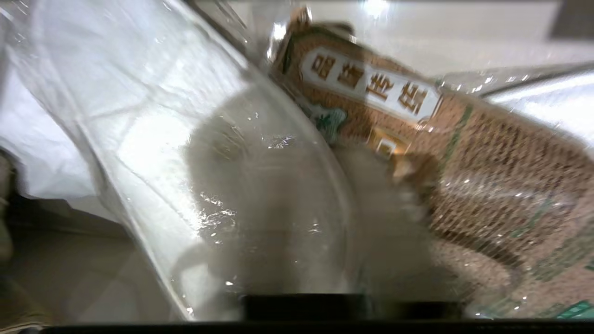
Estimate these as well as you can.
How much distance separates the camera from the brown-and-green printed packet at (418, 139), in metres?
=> I'd say 0.161 m.
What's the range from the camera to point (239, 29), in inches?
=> Looks like 8.1 in.
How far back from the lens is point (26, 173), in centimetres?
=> I'd say 26.7 cm.
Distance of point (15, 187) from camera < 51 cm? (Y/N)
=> Y
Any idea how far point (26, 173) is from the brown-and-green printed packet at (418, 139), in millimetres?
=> Somewhere around 326 mm.
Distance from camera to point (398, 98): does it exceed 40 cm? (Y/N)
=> N
